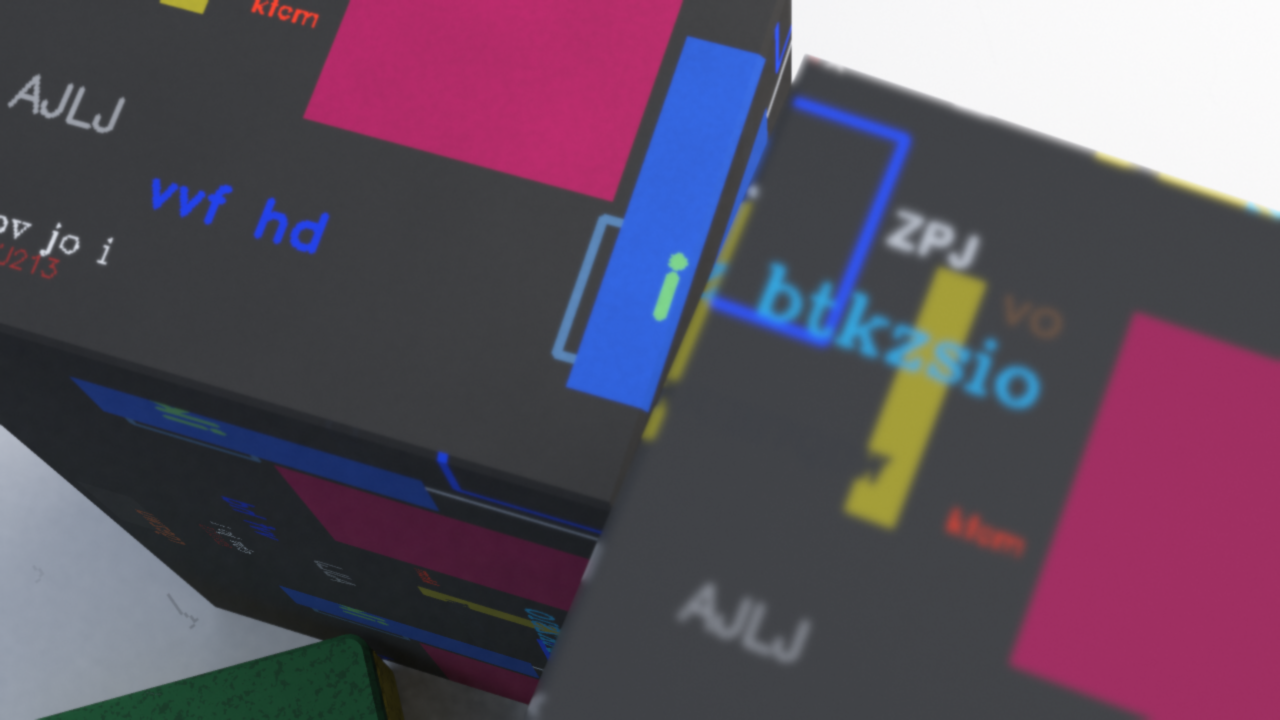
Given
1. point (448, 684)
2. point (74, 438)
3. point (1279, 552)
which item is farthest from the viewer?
point (448, 684)

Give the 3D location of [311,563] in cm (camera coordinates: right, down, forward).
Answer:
(-4.9, 3.0, 31.8)

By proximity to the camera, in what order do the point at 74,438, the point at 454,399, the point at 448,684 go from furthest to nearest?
1. the point at 448,684
2. the point at 74,438
3. the point at 454,399

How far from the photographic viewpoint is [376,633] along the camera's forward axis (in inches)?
14.38

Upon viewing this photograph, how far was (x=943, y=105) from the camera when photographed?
147 millimetres

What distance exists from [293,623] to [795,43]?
6.03 inches

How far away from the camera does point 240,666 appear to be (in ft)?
1.206

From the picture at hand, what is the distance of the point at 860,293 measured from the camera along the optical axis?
0.470 ft

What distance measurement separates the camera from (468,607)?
0.310 m

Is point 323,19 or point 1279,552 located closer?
point 1279,552

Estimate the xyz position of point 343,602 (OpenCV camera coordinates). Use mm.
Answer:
(-48, 39, 344)

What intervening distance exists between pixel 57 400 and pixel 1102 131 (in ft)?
0.762

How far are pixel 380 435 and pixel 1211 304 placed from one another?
0.110 metres

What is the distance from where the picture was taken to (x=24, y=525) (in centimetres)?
40.8

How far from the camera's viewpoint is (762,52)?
241 mm

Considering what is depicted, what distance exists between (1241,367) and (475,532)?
134 mm

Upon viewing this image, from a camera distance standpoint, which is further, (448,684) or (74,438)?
(448,684)

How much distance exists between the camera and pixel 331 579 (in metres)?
0.326

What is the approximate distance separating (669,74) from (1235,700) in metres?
0.125

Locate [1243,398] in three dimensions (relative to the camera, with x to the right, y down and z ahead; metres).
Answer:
(0.040, 0.003, 0.139)

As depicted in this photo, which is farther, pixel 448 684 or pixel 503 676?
pixel 448 684

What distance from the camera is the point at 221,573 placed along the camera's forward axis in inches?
14.04

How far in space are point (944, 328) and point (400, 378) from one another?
3.95 inches
